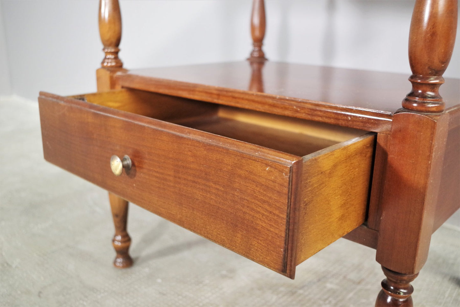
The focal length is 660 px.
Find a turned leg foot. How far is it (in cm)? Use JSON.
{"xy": [120, 231], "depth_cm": 117.6}
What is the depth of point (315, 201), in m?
0.652
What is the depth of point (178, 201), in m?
0.733
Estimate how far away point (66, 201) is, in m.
1.564
